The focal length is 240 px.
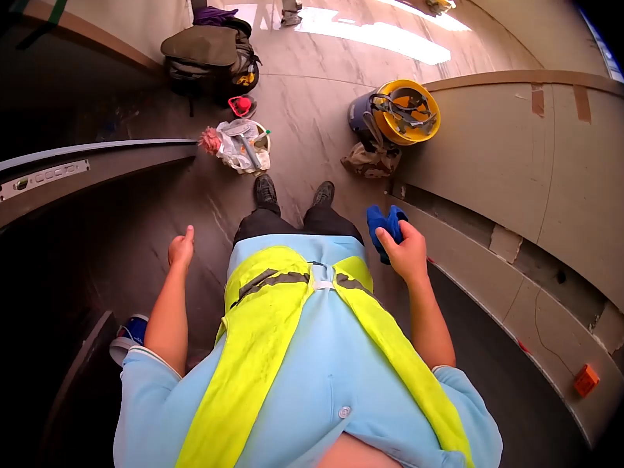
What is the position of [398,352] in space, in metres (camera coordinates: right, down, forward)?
(0.104, 0.138, 0.245)

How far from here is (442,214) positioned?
954mm

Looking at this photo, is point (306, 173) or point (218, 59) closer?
point (218, 59)

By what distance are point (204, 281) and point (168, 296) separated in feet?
2.917

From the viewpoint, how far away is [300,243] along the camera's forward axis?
0.556 meters

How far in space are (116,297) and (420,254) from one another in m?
1.661

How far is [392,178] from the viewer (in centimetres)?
127.4

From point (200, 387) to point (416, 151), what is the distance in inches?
49.14

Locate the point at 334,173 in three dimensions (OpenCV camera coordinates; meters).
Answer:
(0.121, -0.319, 1.233)

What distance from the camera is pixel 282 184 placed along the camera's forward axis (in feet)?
4.004

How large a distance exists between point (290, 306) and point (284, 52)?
119.3 centimetres

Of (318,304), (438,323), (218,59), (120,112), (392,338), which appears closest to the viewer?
(392,338)

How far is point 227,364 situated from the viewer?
21.0 cm

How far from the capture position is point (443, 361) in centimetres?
36.3

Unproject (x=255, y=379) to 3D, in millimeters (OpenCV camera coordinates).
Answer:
(-51, 139, 194)

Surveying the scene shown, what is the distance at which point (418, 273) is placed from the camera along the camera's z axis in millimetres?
403

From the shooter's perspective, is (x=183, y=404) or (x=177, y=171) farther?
(x=177, y=171)

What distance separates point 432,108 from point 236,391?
3.191 ft

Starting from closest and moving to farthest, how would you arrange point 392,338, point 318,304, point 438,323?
point 392,338 < point 318,304 < point 438,323

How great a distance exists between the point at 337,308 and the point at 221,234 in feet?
3.413

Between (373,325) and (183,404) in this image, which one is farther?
(373,325)

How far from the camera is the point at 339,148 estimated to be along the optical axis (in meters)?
1.201

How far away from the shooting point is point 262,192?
1.159 meters
